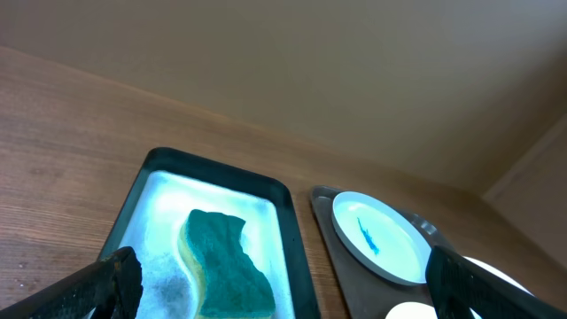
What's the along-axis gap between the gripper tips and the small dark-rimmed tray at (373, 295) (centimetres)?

For the fingertips to be even with the small dark-rimmed tray at (373, 295), the arm must advance 17.7 centimetres.

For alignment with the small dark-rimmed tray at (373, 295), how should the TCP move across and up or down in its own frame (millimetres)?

In gripper coordinates, pointing the fingers straight at the small dark-rimmed tray at (373, 295) calls for a shift of 112 millimetres to the right and 238 millimetres down.

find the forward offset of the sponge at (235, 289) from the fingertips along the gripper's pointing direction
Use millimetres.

The approach-axis offset between the TCP and the sponge at (235, 289) is 102 millimetres.

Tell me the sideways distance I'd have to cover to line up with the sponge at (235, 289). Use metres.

Relative to the jaws, the side-to-side position of the sponge at (235, 289) is 0.042 metres to the left.

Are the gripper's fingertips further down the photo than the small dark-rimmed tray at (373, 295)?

No.

